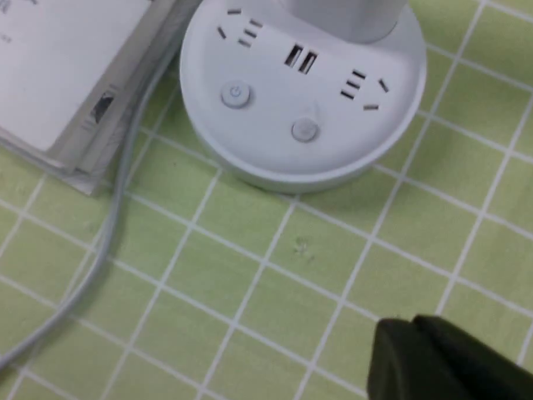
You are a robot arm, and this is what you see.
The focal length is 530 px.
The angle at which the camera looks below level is 78°.
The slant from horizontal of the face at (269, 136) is 4°.
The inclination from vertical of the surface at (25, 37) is 89°.
